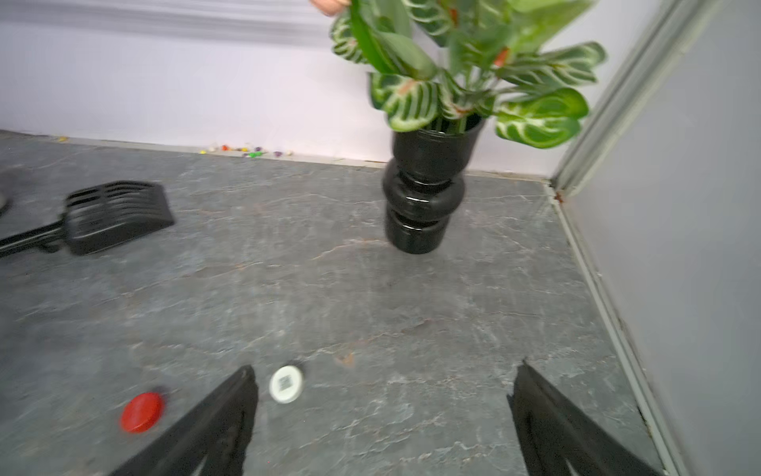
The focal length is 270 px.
Input: What forward distance along the tool axis separates the fingertips from the red cap at pixel (141,415)?
Output: Roughly 8.5cm ahead of the tips.
Input: What forward distance along the tool axis separates the fingertips from the small round white plastic cap at pixel (286,384)?
Output: Roughly 11.1cm ahead of the tips.
Input: Figure out whether the small round white plastic cap at pixel (286,384) lies left or right of the hand.
Output: left
Input: gripper has to go right for the red cap at pixel (141,415)? Write 1 for yes and 0 for no.
Output: 0
